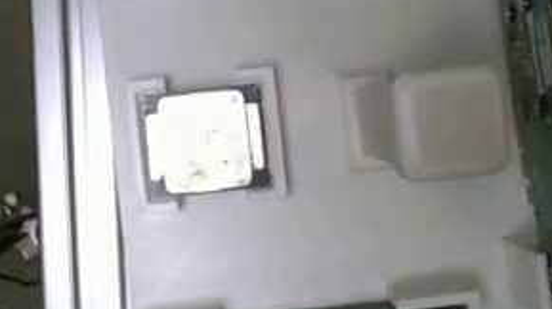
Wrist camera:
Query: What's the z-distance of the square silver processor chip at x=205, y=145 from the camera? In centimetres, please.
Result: around 32.3 cm
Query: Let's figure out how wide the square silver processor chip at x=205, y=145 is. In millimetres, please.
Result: around 51 mm
